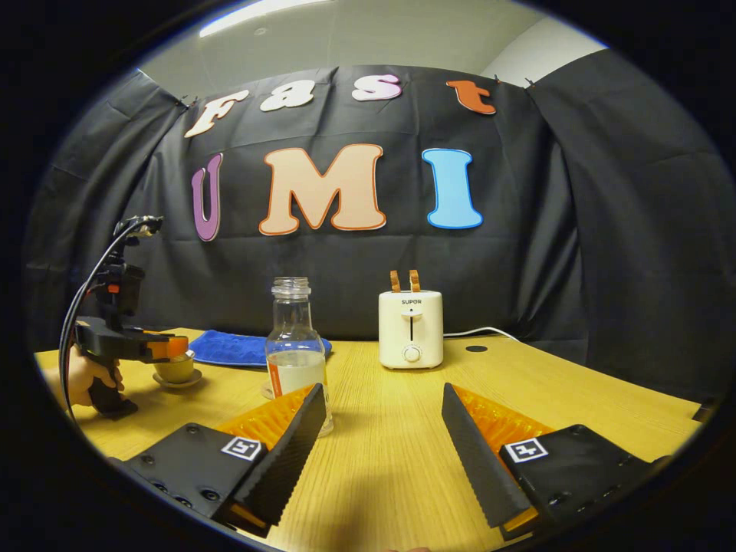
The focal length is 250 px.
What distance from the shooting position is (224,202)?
62.5cm

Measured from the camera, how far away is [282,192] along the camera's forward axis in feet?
1.942

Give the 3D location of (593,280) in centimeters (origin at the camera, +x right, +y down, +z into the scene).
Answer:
(59.1, 1.0, 43.8)

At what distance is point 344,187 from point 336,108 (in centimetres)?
35.5

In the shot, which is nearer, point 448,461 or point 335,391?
point 448,461

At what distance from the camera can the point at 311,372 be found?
177 mm

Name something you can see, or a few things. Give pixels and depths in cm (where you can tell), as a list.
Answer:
- cup (175, 370)
- bottle (295, 349): 17.7 cm

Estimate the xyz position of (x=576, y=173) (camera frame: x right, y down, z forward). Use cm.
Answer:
(58.8, -34.7, 44.9)

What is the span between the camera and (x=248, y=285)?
0.638m

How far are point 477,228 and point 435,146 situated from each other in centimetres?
29.3

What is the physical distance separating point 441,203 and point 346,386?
0.508 m

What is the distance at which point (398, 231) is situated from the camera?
58.4cm

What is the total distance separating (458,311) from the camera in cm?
57.4

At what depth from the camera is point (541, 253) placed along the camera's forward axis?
51.9 cm

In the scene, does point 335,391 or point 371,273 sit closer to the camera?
point 335,391

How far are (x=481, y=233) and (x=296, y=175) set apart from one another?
514 millimetres

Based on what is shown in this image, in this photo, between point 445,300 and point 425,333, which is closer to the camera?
point 425,333

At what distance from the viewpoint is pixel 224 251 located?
2.080 ft
